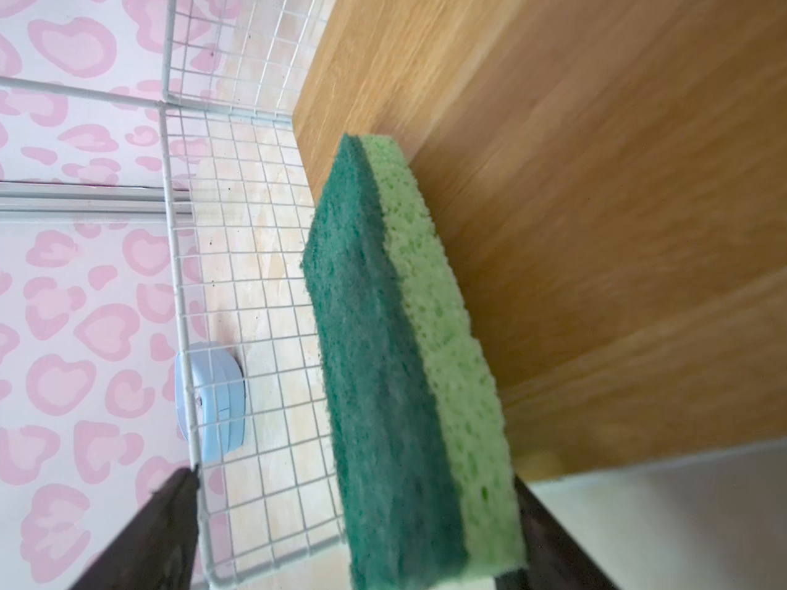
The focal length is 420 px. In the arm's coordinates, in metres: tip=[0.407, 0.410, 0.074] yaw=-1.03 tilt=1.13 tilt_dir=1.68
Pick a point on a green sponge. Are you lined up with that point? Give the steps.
Green sponge: at (425, 477)
Going straight down, the gripper lands at: (501, 437)
Error right in the picture ≈ 0.021 m (measured in the arm's xy plane; from this camera angle, the point appears left of the landing spot)
Error up in the picture ≈ 0.012 m (measured in the arm's xy plane; from this camera angle, the point appears below the landing spot)
Picture right, in the arm's axes = (cos(yaw), sin(yaw)) = (cos(-1.03), sin(-1.03)) = (0.515, -0.857)
Picture up, in the arm's axes = (-sin(yaw), cos(yaw)) = (0.857, 0.515)
Move = error right × picture right + error up × picture up = 0.021 × (0.515, -0.857) + 0.012 × (0.857, 0.515) = (0.021, -0.012) m
New position = tip + move = (0.407, 0.410) + (0.021, -0.012) = (0.428, 0.398) m
Distance to move = √(0.021² + (-0.012)²) = 0.024 m
Lined up (within 0.02 m)? 0.024 ≥ 0.02, so no
